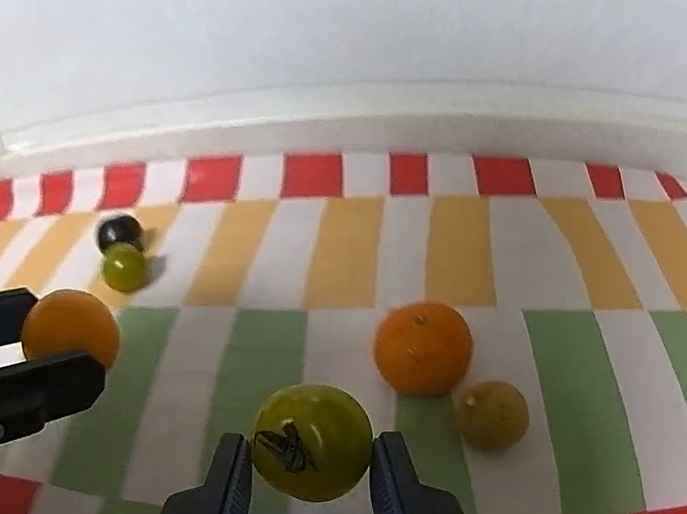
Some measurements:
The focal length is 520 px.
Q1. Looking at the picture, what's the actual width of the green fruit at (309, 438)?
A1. 27 millimeters.

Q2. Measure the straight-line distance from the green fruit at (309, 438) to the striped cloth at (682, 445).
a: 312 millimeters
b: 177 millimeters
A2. b

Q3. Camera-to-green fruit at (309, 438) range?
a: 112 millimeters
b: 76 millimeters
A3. a

